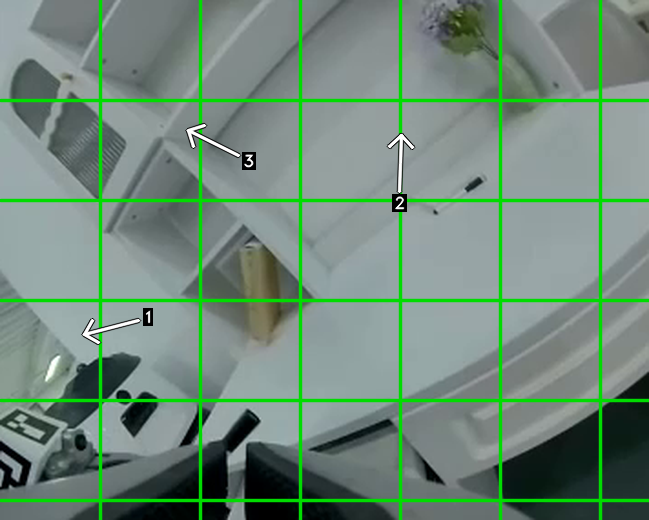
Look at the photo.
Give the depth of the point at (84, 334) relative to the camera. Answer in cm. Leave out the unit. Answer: 105.2
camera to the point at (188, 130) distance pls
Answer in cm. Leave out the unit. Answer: 59.2
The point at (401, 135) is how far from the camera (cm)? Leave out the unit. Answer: 74.9
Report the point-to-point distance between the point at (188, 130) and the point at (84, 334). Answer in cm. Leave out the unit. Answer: 127.2
